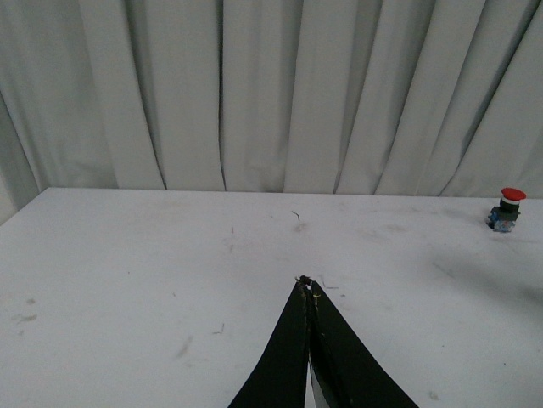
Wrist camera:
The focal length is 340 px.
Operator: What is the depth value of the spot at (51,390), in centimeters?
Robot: 34.3 cm.
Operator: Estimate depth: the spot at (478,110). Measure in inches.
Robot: 23.7 in.
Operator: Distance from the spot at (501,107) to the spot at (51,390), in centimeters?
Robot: 77.2 cm.
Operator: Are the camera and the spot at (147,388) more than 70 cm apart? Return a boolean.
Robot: False
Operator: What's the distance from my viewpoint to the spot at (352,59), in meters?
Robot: 0.551 m.
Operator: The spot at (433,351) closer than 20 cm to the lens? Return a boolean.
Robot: False
